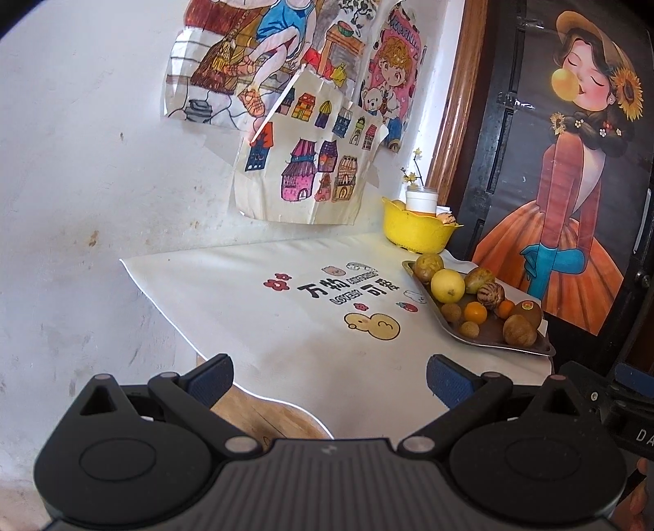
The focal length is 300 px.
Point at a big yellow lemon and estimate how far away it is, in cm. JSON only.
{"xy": [448, 286], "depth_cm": 43.6}
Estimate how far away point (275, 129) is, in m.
0.420
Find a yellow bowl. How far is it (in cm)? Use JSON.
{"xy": [416, 233], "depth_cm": 69.0}
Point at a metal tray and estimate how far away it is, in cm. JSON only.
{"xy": [491, 329], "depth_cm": 41.0}
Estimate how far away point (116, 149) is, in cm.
25.5
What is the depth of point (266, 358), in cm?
23.7
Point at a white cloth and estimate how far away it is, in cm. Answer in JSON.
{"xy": [294, 349], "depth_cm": 25.9}
